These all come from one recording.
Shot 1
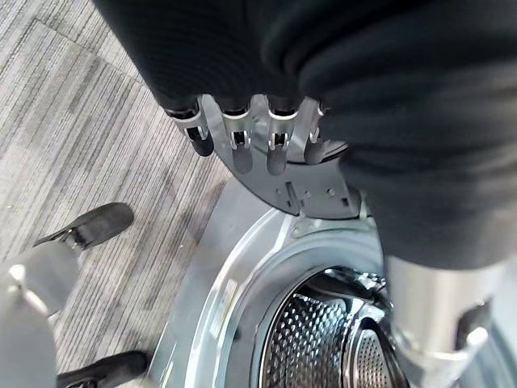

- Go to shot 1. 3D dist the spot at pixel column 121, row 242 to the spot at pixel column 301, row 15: 63.8cm
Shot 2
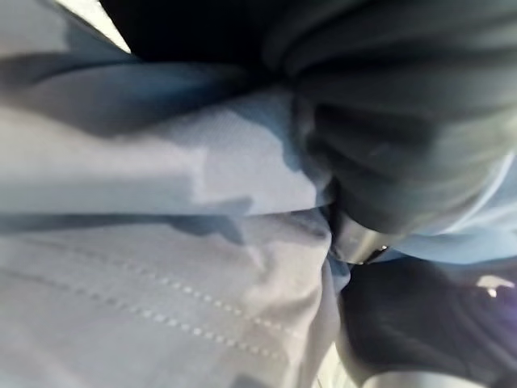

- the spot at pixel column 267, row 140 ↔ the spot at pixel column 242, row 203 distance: 1.8cm
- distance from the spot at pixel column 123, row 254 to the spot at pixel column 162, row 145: 3.3cm
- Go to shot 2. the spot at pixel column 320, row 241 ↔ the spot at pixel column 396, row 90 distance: 4.6cm
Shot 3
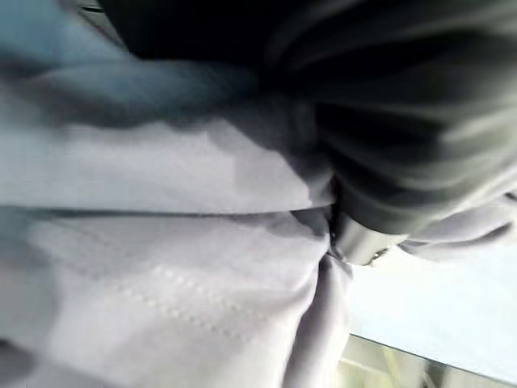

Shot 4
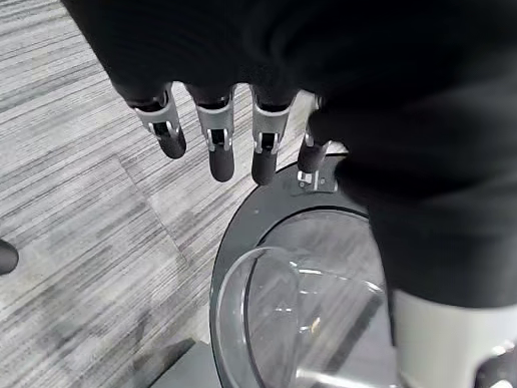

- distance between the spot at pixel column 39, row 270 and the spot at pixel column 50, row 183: 15.1cm
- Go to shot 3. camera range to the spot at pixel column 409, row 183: 6.3cm
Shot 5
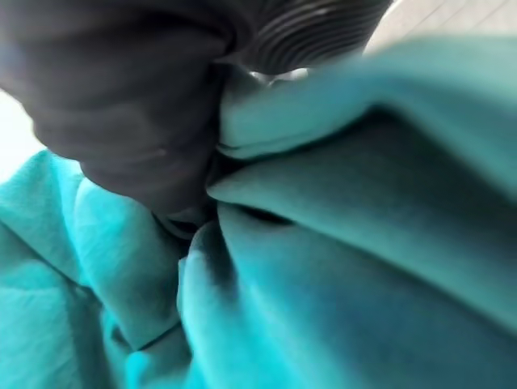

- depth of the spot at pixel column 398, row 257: 7.1cm
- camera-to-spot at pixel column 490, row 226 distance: 6.2cm
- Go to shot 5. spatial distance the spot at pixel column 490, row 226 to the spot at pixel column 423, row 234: 1.4cm
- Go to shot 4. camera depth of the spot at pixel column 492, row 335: 5.9cm
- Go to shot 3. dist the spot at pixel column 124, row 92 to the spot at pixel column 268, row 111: 3.7cm
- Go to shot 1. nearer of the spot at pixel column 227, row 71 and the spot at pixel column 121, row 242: the spot at pixel column 227, row 71
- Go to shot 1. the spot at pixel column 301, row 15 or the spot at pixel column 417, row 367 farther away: the spot at pixel column 417, row 367
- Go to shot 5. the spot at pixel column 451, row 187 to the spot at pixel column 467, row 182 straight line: 0.4cm
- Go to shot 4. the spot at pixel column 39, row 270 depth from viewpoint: 51.9cm
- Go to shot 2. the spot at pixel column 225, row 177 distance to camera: 6.6cm
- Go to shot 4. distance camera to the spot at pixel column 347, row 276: 35.2cm
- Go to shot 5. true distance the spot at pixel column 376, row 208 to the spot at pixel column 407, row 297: 2.5cm
